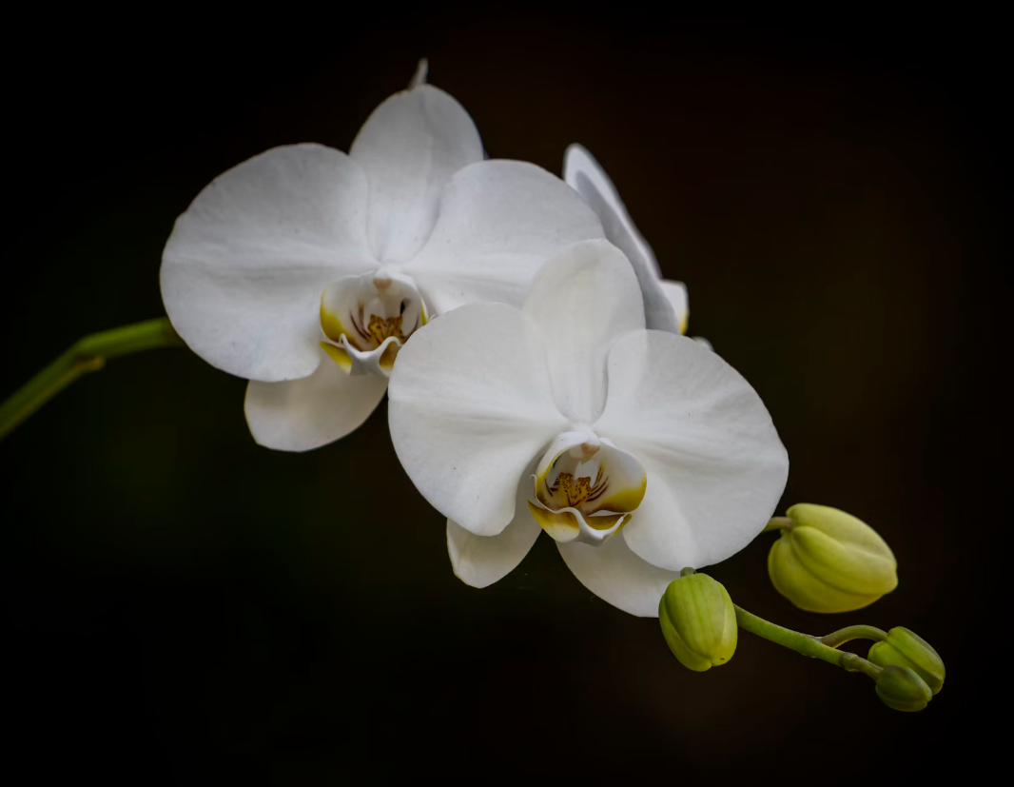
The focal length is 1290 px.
Q: Let me know the depth of the second orchid flower behind at [356, 260].
A) 48.6 cm
B) 30.3 cm
A: B
Q: Let me know the depth of the white petal at [692, 450].
A) 42.9 cm
B) 28.2 cm
A: B
Q: Let me know the depth of the white orchid cluster.
A) 39.9 cm
B) 57.3 cm
C) 19.3 cm
D) 27.7 cm
A: D
Q: Let me know the depth of the spot at [419, 285].
A) 30.4 cm
B) 169.6 cm
C) 53.9 cm
D) 95.6 cm
A: A
